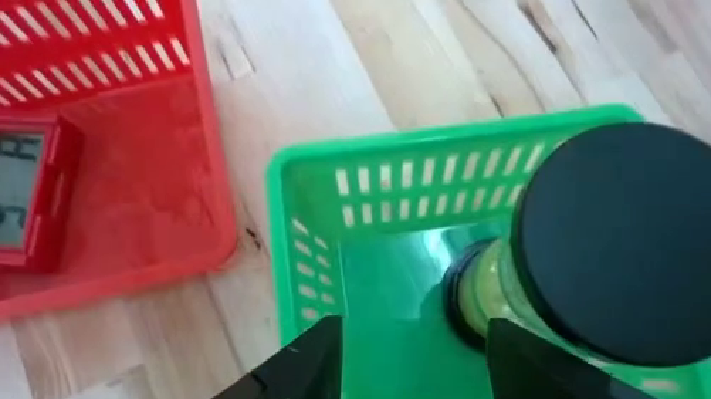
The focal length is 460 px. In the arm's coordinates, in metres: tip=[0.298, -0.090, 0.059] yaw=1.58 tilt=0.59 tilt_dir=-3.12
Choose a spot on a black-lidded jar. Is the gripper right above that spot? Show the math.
Black-lidded jar: pixel (642, 243)
Spot straight below the gripper: (402, 349)
Error right in the picture ≈ 0.036 m
Error up in the picture ≈ 0.014 m
Picture right, in the arm's axes = (cos(yaw), sin(yaw)) = (cos(1.58), sin(1.58)) = (-0.009, 1.000)
Picture up, in the arm's axes = (-sin(yaw), cos(yaw)) = (-1.000, -0.009)
Move = error right × picture right + error up × picture up = 0.036 × (-0.009, 1.000) + 0.014 × (-1.000, -0.009) = (-0.014, 0.036) m
Target = tip + move = (0.298, -0.090) + (-0.014, 0.036) = (0.284, -0.054) m
Distance to move = √((-0.014)² + 0.036²) = 0.039 m
Lined up (within 0.02 m)? 0.039 ≥ 0.02, so no
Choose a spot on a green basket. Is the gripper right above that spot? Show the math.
Green basket: pixel (386, 284)
Spot straight below the gripper: (402, 349)
Error right in the picture ≈ -0.006 m
Error up in the picture ≈ 0.025 m
Picture right, in the arm's axes = (cos(yaw), sin(yaw)) = (cos(1.58), sin(1.58)) = (-0.009, 1.000)
Picture up, in the arm's axes = (-sin(yaw), cos(yaw)) = (-1.000, -0.009)
Move = error right × picture right + error up × picture up = -0.006 × (-0.009, 1.000) + 0.025 × (-1.000, -0.009) = (-0.025, -0.006) m
Target = tip + move = (0.298, -0.090) + (-0.025, -0.006) = (0.273, -0.096) m
Distance to move = √((-0.025)² + (-0.006)²) = 0.026 m
Lined up (within 0.02 m)? 0.026 ≥ 0.02, so no
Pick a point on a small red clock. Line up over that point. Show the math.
Small red clock: pixel (3, 192)
Spot straight below the gripper: (402, 349)
Error right in the picture ≈ -0.156 m
Error up in the picture ≈ 0.059 m
Picture right, in the arm's axes = (cos(yaw), sin(yaw)) = (cos(1.58), sin(1.58)) = (-0.009, 1.000)
Picture up, in the arm's axes = (-sin(yaw), cos(yaw)) = (-1.000, -0.009)
Move = error right × picture right + error up × picture up = -0.156 × (-0.009, 1.000) + 0.059 × (-1.000, -0.009) = (-0.058, -0.157) m
Target = tip + move = (0.298, -0.090) + (-0.058, -0.157) = (0.240, -0.247) m
Distance to move = √((-0.058)² + (-0.157)²) = 0.167 m
Lined up already (within 0.02 m)? 0.167 ≥ 0.02, so no
